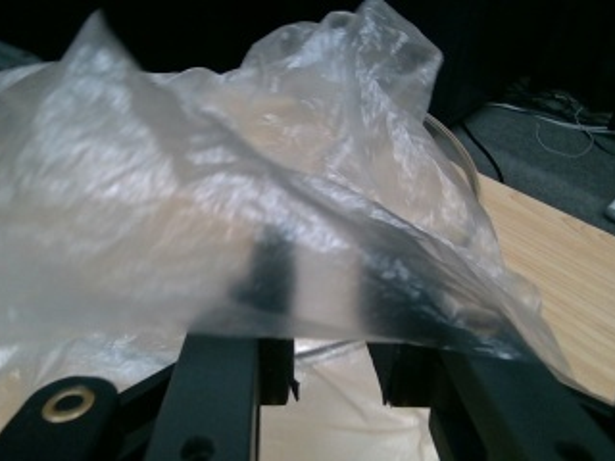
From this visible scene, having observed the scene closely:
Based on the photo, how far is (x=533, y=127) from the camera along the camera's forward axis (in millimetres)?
1675

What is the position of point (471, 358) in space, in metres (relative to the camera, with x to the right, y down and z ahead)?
(0.026, 0.020, 0.066)

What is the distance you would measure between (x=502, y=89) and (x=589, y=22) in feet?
1.160

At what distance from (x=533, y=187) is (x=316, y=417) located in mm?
1405

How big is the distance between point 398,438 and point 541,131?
5.672 ft

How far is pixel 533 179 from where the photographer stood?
4.719ft

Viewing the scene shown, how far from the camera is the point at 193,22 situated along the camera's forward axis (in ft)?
3.725

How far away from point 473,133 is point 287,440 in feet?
5.365

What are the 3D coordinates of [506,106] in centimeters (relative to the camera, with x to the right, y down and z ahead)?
(83.9, -52.4, 179.1)

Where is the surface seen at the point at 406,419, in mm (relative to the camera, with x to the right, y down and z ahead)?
(57, 110, 244)

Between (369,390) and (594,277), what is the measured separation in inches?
7.78

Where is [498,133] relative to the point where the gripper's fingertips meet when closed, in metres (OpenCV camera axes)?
(0.738, -0.386, 1.535)

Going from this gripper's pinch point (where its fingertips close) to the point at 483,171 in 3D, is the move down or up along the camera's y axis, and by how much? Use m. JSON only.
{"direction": "up", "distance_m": 0.212}

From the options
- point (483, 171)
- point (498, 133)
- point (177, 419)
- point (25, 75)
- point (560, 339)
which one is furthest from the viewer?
point (498, 133)

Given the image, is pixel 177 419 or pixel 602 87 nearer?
pixel 177 419

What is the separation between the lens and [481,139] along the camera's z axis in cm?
161.9

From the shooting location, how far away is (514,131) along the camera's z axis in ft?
5.426

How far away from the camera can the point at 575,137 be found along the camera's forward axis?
1619 millimetres

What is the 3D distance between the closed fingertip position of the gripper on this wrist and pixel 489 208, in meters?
0.307

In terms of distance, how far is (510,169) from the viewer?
58.30 inches

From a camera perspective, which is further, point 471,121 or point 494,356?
point 471,121

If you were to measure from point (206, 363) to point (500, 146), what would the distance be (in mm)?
1722

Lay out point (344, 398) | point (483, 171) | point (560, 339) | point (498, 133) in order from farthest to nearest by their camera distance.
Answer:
1. point (498, 133)
2. point (483, 171)
3. point (560, 339)
4. point (344, 398)

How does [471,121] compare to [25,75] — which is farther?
[471,121]

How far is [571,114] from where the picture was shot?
1.736 m

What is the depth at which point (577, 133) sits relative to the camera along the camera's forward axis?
1.641 meters

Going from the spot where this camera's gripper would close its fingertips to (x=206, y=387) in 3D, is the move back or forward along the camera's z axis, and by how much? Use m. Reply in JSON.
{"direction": "back", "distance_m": 0.054}
